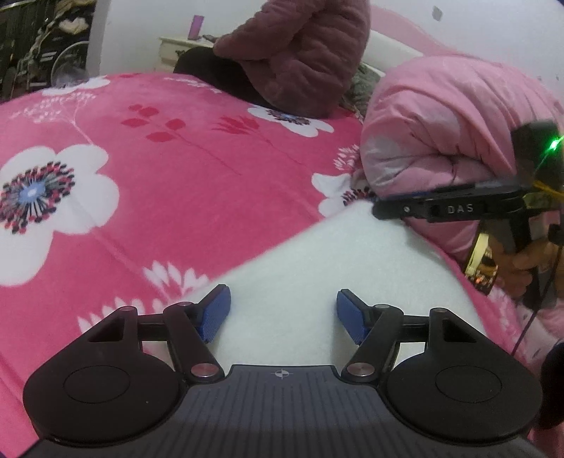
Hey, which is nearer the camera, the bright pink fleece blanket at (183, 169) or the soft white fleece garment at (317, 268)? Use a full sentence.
For the bright pink fleece blanket at (183, 169) versus the soft white fleece garment at (317, 268), closer to the camera is the soft white fleece garment.
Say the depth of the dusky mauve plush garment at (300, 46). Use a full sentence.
The depth of the dusky mauve plush garment at (300, 46) is 22.8 inches.
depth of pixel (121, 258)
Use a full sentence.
The distance from the camera to pixel (121, 258) is 7.7 inches.
